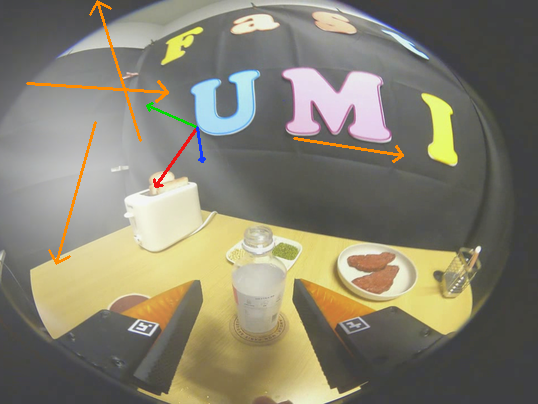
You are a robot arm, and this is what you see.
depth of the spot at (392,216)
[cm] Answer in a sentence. Seen from the camera, the spot at (392,216) lies at a depth of 52.0 centimetres.
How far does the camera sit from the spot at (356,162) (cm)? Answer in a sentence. The spot at (356,162) appears at a camera distance of 51.9 centimetres.
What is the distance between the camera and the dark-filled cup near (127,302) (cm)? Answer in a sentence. The dark-filled cup near (127,302) sits 14.8 centimetres from the camera.
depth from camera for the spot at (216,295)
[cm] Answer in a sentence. The spot at (216,295) sits 28.1 centimetres from the camera.
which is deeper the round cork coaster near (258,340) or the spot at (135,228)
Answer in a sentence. Seen from the camera, of the round cork coaster near (258,340) and the spot at (135,228) the further one is the spot at (135,228).
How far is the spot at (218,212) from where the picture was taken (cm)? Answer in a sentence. The spot at (218,212) appears at a camera distance of 75.6 centimetres.
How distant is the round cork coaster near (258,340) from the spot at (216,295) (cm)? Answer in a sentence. The real-world distance between the spot at (216,295) and the round cork coaster near (258,340) is approximately 13.2 centimetres.
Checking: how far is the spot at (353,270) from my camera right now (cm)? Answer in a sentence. From the lens, the spot at (353,270) is about 33.0 centimetres away.
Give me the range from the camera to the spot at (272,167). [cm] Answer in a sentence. The range from the camera to the spot at (272,167) is 61.8 centimetres.
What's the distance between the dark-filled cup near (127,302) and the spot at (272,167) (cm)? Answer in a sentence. The dark-filled cup near (127,302) and the spot at (272,167) sit about 58.3 centimetres from each other.
